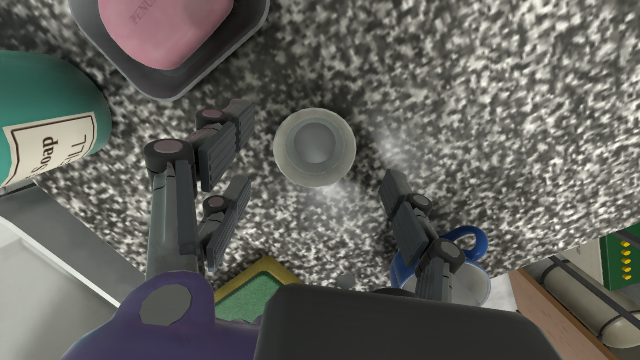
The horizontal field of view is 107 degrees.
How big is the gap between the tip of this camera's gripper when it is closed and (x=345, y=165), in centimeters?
5.5

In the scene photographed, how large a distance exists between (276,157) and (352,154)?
0.062 m

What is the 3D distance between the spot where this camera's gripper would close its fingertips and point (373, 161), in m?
0.094

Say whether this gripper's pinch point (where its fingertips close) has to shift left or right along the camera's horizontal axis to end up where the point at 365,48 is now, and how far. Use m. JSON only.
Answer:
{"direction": "right", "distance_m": 0.037}

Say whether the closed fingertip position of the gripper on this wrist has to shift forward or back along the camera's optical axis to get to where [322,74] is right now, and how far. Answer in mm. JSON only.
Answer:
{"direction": "forward", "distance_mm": 44}

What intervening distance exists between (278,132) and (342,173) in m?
0.063

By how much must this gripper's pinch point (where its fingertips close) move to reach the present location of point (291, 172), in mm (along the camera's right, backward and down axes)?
(-24, -52, -6)

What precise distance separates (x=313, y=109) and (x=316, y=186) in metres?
0.065

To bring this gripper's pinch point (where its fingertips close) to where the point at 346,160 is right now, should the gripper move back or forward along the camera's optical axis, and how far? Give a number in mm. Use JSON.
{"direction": "forward", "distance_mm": 48}

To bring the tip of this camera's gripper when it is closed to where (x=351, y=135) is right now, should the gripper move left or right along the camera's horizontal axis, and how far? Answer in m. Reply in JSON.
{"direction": "right", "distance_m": 0.026}

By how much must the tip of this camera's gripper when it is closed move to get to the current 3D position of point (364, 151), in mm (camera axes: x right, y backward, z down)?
(43, -72, -27)

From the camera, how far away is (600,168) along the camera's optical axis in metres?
0.238

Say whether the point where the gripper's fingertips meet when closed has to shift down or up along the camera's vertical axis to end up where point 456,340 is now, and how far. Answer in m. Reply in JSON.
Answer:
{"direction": "down", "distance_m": 0.016}

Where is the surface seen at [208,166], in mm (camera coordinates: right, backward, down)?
(-42, -90, -5)

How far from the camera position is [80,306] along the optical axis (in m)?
0.679

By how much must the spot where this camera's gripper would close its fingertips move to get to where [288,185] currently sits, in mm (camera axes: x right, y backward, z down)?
(-31, -85, 6)

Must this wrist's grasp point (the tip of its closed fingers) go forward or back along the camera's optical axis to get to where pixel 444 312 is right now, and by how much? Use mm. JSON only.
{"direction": "back", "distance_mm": 129}

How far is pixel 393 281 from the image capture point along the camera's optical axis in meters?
0.230

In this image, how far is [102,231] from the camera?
0.844ft

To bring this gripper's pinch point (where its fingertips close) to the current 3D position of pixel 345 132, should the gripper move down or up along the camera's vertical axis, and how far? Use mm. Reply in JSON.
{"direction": "up", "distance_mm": 38}
